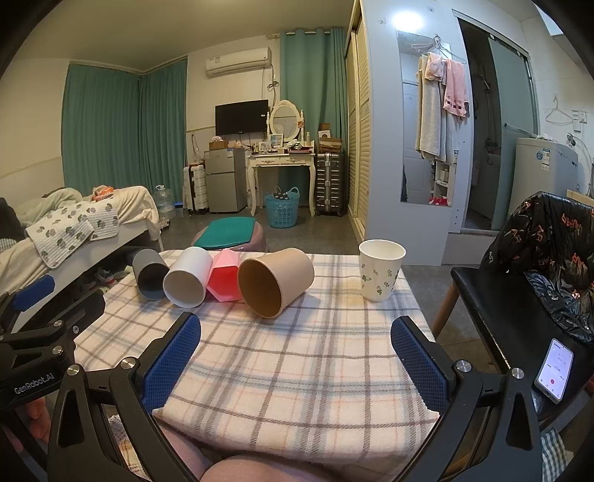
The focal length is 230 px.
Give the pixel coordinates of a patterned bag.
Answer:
(538,267)

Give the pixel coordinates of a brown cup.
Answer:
(274,281)

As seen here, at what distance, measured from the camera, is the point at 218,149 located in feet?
8.060

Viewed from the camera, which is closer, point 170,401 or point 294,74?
point 170,401

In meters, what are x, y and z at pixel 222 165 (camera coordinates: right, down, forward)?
(-0.888, -1.004, 2.523)

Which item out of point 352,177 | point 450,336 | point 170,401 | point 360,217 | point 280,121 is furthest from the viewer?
point 280,121

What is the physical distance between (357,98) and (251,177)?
1416 millimetres

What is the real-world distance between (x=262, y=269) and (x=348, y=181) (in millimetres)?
2361

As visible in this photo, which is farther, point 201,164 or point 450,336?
point 201,164

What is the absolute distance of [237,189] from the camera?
2.699 meters

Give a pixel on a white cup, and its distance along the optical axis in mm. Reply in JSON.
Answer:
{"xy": [187, 276], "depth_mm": 324}

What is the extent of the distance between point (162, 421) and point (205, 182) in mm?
2891

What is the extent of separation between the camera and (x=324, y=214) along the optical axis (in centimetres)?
261.7

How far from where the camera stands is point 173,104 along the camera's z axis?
2.596m

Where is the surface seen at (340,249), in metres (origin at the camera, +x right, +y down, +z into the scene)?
(0.336, 0.002, 1.756)

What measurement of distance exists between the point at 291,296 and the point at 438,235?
1.433 meters

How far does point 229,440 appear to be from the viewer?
0.148 meters

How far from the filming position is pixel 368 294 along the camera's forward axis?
339mm

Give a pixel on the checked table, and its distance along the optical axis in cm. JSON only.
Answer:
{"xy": [293, 370], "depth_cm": 22.9}

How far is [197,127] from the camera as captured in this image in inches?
106.61

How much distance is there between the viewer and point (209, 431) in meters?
0.153

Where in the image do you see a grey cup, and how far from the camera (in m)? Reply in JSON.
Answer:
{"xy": [149, 273], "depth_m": 0.385}

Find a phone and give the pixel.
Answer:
[555, 369]
